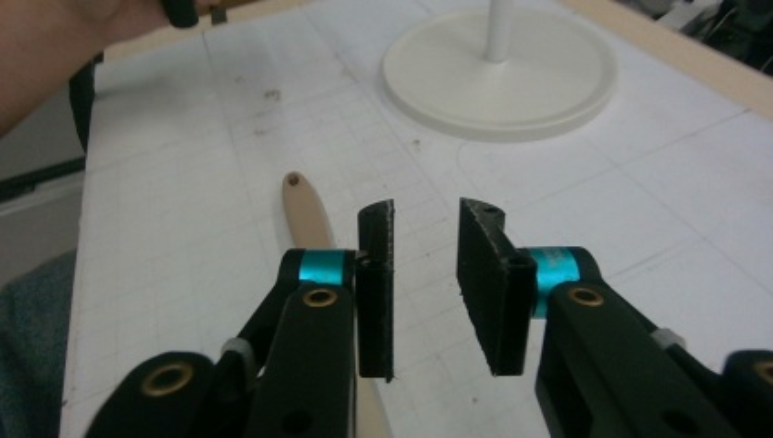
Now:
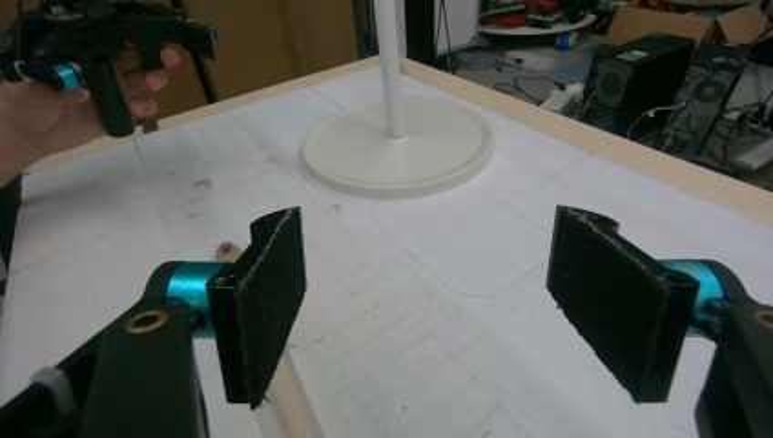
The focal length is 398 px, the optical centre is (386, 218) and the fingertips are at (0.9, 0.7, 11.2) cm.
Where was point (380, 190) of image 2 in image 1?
[469, 129]
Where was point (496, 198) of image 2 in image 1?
[611, 156]
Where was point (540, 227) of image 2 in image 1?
[662, 203]
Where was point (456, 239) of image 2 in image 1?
[555, 204]
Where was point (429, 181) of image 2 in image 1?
[530, 125]
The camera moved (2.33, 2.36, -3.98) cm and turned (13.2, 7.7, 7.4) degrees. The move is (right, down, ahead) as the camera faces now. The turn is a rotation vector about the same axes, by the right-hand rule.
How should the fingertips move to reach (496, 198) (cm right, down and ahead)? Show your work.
Match in image 1: (611, 156)
Lens distortion: small
Corrected for the turn = (611, 156) rotated by (-13.2, -7.7, -7.4) degrees = (539, 226)
Disparity in x = 539 − 496 = 43 px
Pixels from centre = 539 − 386 = 153 px
Depth = (focal length × move right − pixels from centre × move ahead) ÷ disparity = (398 × 2.33 − 153 × (-3.98)) ÷ 43 = (927.34 − (-608.94)) ÷ 43 = 1536.28 ÷ 43 = 35.7 cm
Right of the camera = (x − centre x) × depth ÷ focal length = (496 − 386) × 35.7 ÷ 398 = 9.9 cm
Down from the camera = (y − centre y) × depth ÷ focal length = (198 − 218) × 35.7 ÷ 398 = -1.8 cm
From the fingertips = (right, down, depth) − fingertips = (9.9, -1.8, 35.7) − (0.9, 0.7, 11.2) = (9.0, -2.5, 24.5) cm
Would closing now pinch that exact spot? no
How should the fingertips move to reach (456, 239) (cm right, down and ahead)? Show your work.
Match in image 1: (555, 204)
Lens distortion: small
Corrected for the turn = (555, 204) rotated by (-13.2, -7.7, -7.4) degrees = (499, 277)
Disparity in x = 499 − 456 = 43 px
Pixels from centre = 499 − 386 = 113 px
Depth = (focal length × move right − pixels from centre × move ahead) ÷ disparity = (398 × 2.33 − 113 × (-3.98)) ÷ 43 = (927.34 − (-449.74)) ÷ 43 = 1377.08 ÷ 43 = 32.0 cm
Right of the camera = (x − centre x) × depth ÷ focal length = (456 − 386) × 32.0 ÷ 398 = 5.6 cm
Down from the camera = (y − centre y) × depth ÷ focal length = (239 − 218) × 32.0 ÷ 398 = 1.7 cm
From the fingertips = (right, down, depth) − fingertips = (5.6, 1.7, 32.0) − (0.9, 0.7, 11.2) = (4.7, 1.0, 20.8) cm
Would closing now pinch that exact spot? no
